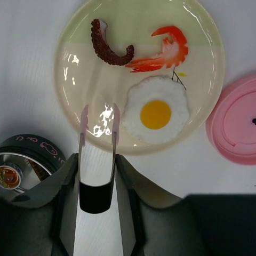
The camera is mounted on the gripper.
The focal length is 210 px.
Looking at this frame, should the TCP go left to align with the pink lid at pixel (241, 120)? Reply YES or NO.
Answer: NO.
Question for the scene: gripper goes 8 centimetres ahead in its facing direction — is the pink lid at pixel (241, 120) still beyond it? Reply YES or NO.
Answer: YES.
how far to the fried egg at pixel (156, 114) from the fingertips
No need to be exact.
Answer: ~15 centimetres.
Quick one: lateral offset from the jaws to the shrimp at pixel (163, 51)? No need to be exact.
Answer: Right by 8 centimetres.
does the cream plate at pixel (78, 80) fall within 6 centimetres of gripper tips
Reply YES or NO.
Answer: NO.
